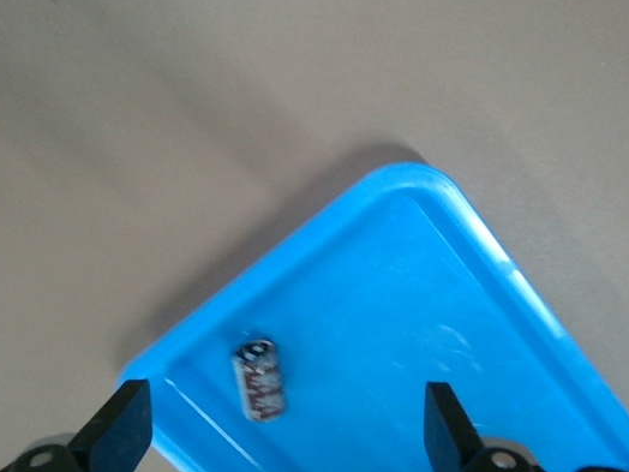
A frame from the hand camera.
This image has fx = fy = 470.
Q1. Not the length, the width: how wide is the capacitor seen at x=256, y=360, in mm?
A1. 27 millimetres.

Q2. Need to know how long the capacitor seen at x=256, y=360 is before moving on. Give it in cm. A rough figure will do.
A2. 5 centimetres.

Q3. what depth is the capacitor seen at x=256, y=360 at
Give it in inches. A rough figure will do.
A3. 12 inches.

